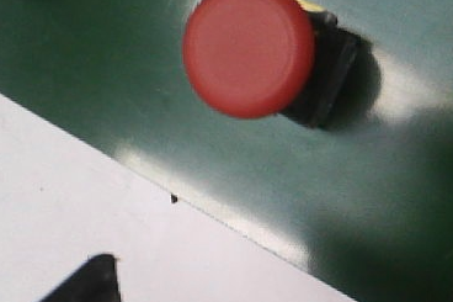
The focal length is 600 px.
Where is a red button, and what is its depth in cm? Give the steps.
Pixel: (248, 35)
Endpoints: (184, 48), (313, 48)
Apparent size = 313 - 184 = 129 px
True size ~ 3.8 cm
Distance from the camera = focal length * true size / apparent size = 600 * 3.8 / 129 = 17.7 cm
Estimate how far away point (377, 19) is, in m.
0.225
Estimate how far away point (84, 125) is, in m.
0.253
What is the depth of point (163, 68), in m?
0.244
